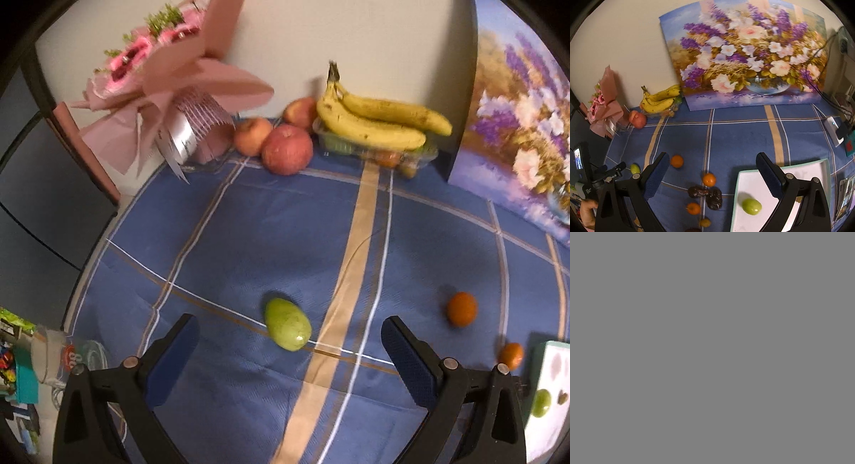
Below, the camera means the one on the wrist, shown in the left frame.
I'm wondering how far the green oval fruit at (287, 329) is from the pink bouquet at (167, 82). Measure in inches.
Roughly 10.7in.
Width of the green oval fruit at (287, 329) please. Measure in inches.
Best guess: 2.1in.
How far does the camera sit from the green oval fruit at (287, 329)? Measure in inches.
Its depth is about 7.0in.
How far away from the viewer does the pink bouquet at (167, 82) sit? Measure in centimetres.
About 15.0cm.
